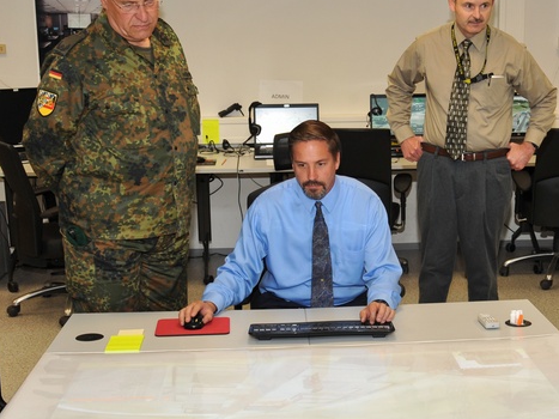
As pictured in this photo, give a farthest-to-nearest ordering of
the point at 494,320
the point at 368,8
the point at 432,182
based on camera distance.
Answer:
the point at 368,8, the point at 432,182, the point at 494,320

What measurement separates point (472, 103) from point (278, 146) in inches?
44.5

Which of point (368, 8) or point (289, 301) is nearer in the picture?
point (289, 301)

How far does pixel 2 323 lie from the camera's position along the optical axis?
5.20 m

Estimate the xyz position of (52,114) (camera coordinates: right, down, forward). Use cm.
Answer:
(-77, -32, 325)

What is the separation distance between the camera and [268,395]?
2188 mm

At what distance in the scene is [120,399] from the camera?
2202 millimetres

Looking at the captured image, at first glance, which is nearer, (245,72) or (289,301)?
(289,301)

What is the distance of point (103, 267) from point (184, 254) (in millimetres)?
316

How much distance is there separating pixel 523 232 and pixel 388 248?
3.68m

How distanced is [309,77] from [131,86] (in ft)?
10.9

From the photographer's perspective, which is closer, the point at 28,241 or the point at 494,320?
the point at 494,320

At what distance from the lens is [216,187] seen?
6.60 m

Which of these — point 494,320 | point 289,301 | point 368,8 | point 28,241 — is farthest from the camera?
point 368,8

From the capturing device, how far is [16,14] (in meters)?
6.34

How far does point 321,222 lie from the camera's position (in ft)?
9.95

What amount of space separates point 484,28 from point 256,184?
2.71 metres

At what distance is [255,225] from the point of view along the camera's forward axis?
10.1 feet

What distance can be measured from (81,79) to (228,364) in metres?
1.30

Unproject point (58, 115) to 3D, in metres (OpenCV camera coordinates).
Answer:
(-0.75, -0.32, 3.25)

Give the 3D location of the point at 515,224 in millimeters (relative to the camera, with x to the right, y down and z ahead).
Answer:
(1728, 107, 6642)

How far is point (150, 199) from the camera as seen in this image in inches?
131

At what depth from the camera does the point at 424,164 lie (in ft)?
14.4
